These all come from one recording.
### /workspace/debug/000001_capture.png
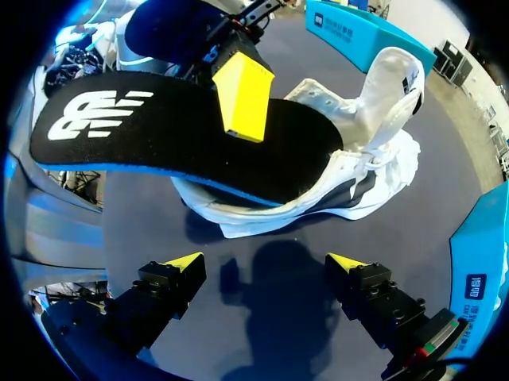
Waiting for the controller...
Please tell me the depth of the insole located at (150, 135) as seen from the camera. The distance from the camera to the insole located at (150, 135) is 5.2 cm.
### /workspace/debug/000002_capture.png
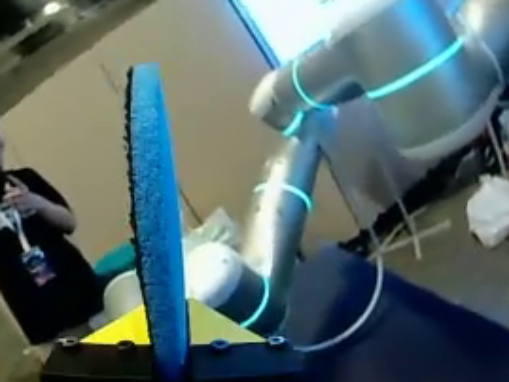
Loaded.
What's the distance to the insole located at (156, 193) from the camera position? The insole located at (156, 193) has a depth from the camera of 7.7 cm.
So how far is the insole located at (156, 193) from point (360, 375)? As the crow flies, the insole located at (156, 193) to point (360, 375) is 70.1 cm.
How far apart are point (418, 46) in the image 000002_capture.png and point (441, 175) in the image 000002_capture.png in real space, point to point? The distance from point (418, 46) in the image 000002_capture.png to point (441, 175) in the image 000002_capture.png is 253.0 cm.
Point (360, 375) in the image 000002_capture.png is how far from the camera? The distance between the lens and point (360, 375) in the image 000002_capture.png is 65.4 cm.
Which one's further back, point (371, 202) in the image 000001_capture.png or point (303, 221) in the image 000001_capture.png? For point (371, 202) in the image 000001_capture.png versus point (303, 221) in the image 000001_capture.png, the deeper object is point (303, 221) in the image 000001_capture.png.
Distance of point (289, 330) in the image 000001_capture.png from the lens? Point (289, 330) in the image 000001_capture.png appears at a camera distance of 15.4 cm.
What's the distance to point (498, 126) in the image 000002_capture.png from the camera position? Point (498, 126) in the image 000002_capture.png has a depth from the camera of 222.3 cm.
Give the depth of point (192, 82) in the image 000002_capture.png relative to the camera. Measured from the camera, point (192, 82) in the image 000002_capture.png is 211.5 cm away.
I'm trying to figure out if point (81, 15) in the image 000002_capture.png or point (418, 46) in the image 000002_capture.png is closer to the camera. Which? Looking at point (81, 15) in the image 000002_capture.png and point (418, 46) in the image 000002_capture.png, what sits nearer the lens is point (418, 46) in the image 000002_capture.png.
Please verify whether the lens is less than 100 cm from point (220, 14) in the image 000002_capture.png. No
